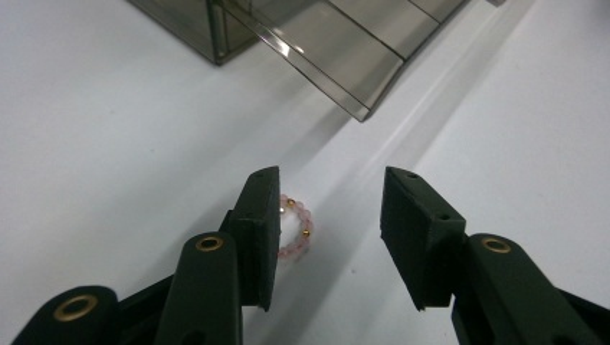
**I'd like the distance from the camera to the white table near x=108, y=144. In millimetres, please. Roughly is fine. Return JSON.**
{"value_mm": 137}

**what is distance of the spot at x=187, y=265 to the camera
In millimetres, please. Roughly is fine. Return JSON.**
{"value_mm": 62}

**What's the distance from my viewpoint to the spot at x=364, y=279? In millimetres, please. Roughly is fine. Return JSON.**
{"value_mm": 127}

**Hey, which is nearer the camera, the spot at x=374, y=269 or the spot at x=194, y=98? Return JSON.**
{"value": "spot at x=374, y=269"}

